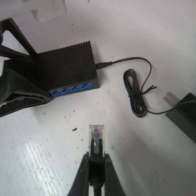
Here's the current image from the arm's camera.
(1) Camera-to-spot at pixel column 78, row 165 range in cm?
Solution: 13.9 centimetres.
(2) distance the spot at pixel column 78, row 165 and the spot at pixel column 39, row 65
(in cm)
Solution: 14.2 centimetres.
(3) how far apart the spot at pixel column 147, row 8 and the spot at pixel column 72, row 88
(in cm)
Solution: 22.3 centimetres.
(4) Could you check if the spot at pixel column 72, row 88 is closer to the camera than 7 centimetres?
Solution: Nope.
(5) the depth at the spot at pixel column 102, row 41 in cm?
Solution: 20.5 centimetres.
